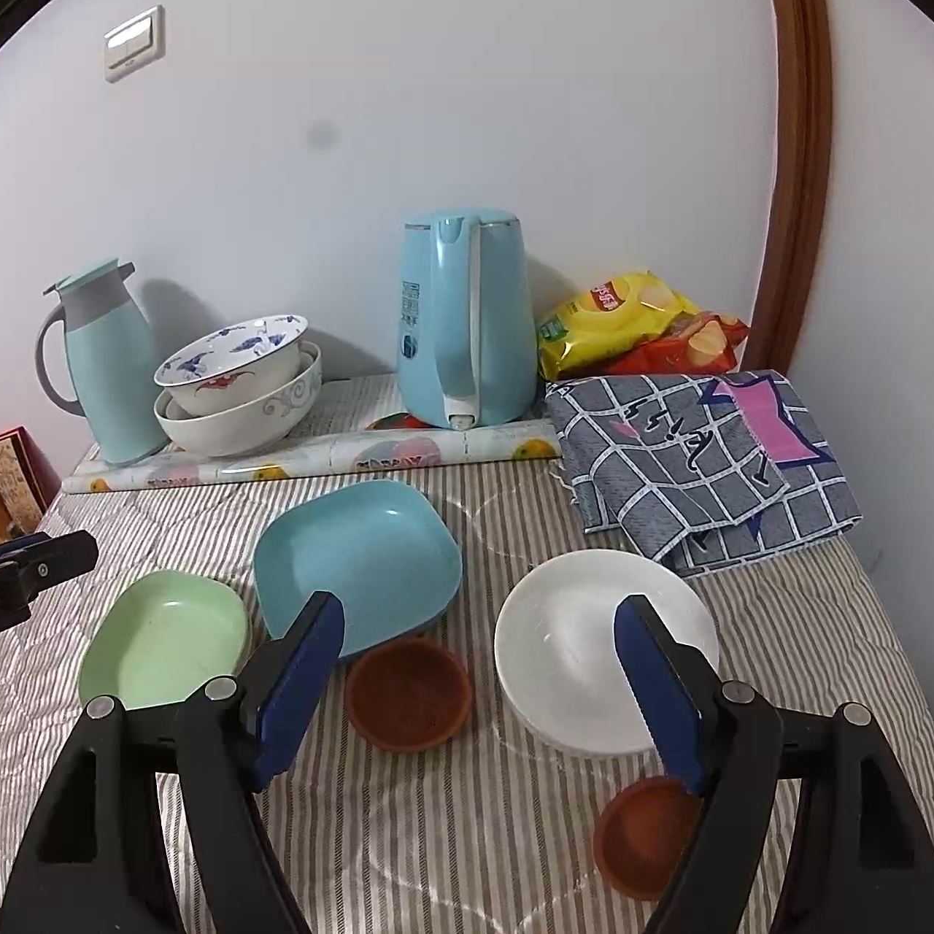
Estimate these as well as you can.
What's the minimum gripper opening that fits around the light-blue electric kettle? I need it in meters. Digits only.
0.128

Depth-wise, which is further back, the light-blue electric kettle or the striped quilted table cover?
light-blue electric kettle

What is the depth value of the blue square plate? I need it in meters. Digits only.
0.322

Out of the small brown saucer and the folded checked cloth, which one is the farther away?
folded checked cloth

Not the pixel distance, the real one: how far is the striped quilted table cover located at (398, 847) from the white bowl located at (565, 643)? I need it in meters. Digits only.
0.156

